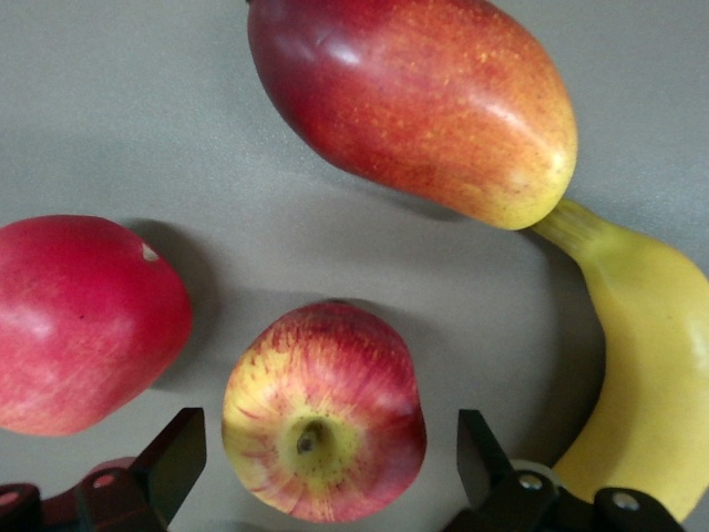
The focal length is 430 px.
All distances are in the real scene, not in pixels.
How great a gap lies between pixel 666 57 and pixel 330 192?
14.1 cm

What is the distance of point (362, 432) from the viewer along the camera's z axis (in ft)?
0.436

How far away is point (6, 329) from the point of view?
0.128m

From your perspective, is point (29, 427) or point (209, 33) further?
point (209, 33)

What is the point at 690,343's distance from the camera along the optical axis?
0.487 feet

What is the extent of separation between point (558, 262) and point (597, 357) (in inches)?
1.85

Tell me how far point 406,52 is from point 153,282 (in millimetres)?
112

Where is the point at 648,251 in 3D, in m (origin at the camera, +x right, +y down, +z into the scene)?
(0.106, -0.007, 0.156)

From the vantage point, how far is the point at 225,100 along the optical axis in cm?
17.9

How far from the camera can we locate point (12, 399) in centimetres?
13.3

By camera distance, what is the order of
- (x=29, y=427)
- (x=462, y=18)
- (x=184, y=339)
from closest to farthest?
(x=462, y=18) → (x=29, y=427) → (x=184, y=339)

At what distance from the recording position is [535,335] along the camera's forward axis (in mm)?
188

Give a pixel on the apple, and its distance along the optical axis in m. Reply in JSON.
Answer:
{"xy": [324, 427], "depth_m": 0.138}

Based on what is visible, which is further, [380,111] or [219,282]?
[219,282]

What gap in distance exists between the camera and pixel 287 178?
0.183 metres

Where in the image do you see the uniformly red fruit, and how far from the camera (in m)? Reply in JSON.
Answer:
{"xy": [83, 321], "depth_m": 0.133}

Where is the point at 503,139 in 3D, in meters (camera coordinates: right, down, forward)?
(0.043, -0.039, 0.125)

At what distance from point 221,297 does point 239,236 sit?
0.096 ft

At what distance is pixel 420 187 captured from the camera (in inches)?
5.60
